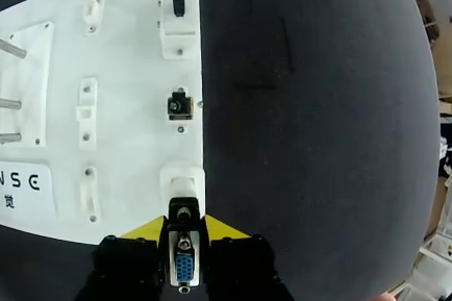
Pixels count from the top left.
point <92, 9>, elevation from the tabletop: 2cm
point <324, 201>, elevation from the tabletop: 0cm
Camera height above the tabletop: 18cm
